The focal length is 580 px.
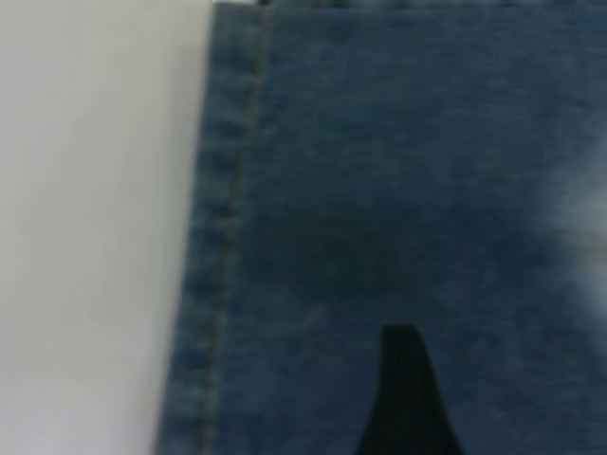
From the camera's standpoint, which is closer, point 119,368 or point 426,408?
point 426,408

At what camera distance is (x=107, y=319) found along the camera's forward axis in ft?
0.657

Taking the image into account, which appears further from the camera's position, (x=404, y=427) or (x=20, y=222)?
(x=20, y=222)

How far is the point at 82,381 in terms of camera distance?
0.646 feet

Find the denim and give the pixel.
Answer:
(379, 190)

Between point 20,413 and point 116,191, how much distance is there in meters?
0.081

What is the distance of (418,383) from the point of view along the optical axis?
3.93 inches

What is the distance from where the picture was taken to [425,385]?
9.9 cm

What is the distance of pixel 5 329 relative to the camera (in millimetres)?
202

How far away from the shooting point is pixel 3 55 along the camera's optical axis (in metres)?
0.213

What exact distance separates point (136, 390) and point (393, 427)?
13.1 centimetres

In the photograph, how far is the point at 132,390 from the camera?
0.195 m

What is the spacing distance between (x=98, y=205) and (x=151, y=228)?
0.066 ft

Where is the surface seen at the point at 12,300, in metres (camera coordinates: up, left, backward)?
(-0.023, 0.103, -0.203)

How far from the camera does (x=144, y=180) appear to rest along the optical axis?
0.203 meters

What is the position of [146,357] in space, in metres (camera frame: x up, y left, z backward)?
(-0.042, 0.055, -0.196)

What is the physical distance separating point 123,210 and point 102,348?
47mm
